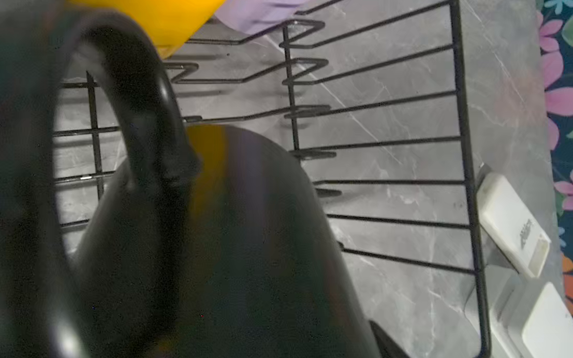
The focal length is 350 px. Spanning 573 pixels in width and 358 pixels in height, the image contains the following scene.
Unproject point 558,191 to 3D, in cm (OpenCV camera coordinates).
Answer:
(37.7, 1.1, 60.1)

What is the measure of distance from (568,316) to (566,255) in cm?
20.8

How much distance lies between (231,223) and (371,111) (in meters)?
0.30

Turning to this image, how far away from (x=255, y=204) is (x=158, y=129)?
0.03 meters

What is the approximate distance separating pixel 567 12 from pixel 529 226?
28.4 centimetres

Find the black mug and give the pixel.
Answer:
[244,259]

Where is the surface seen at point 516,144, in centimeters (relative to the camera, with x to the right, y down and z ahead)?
(26.9, -4.3, 48.9)

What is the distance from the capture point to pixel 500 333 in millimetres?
425

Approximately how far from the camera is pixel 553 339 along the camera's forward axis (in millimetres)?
428

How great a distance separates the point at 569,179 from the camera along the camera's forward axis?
1.929 ft

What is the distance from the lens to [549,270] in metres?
0.52

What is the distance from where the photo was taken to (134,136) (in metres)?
0.08

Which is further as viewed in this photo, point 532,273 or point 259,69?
point 532,273

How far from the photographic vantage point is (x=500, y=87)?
1.534 feet

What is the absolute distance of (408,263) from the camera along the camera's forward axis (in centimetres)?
38.9

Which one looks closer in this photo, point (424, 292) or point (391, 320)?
point (391, 320)

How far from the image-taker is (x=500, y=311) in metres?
0.42

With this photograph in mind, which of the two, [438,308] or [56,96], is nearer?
[56,96]
